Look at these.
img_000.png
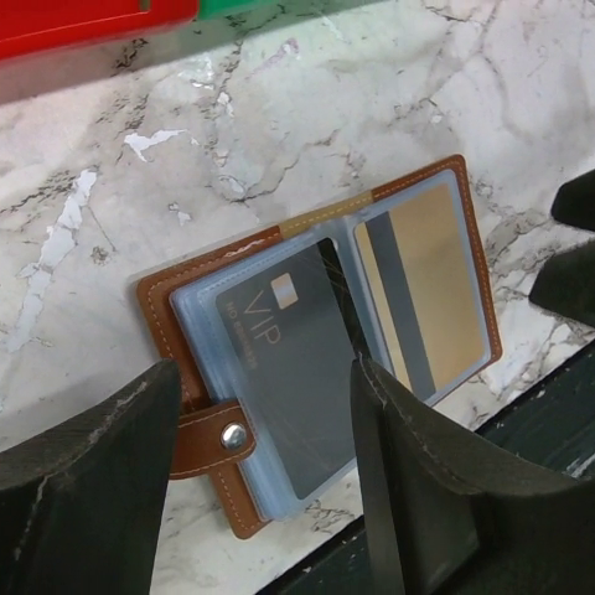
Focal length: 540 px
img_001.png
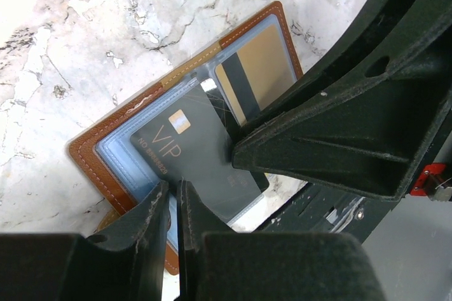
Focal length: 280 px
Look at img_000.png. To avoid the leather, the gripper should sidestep right.
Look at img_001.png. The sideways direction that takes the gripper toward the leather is left.
